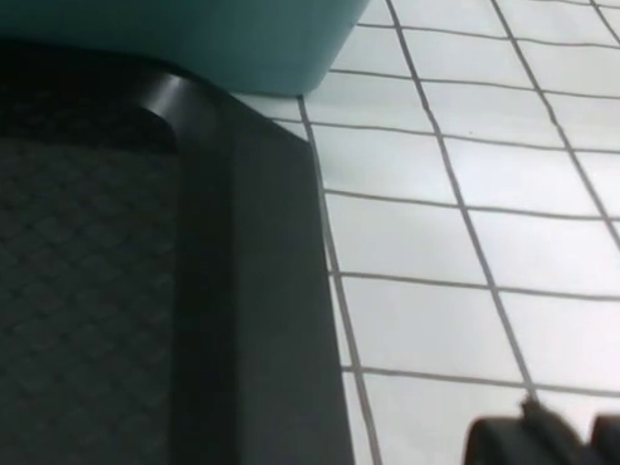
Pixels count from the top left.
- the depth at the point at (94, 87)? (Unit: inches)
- I'd estimate 15.2 in.
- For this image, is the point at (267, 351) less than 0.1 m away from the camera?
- no
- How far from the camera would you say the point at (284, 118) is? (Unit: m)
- The depth is 0.403 m.
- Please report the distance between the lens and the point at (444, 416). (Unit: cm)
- The camera is 30.5 cm from the point at (444, 416).
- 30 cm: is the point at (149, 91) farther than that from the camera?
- yes
